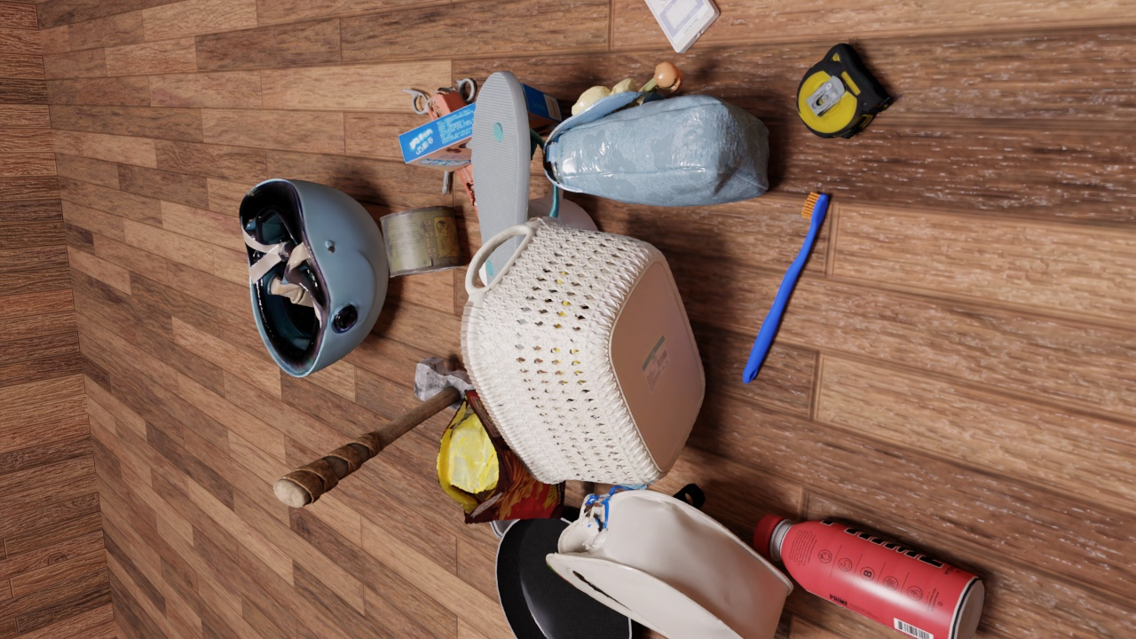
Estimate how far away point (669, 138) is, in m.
0.642
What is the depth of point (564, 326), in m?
0.810
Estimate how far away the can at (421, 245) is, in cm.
99.0
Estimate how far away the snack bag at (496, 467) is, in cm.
80.9
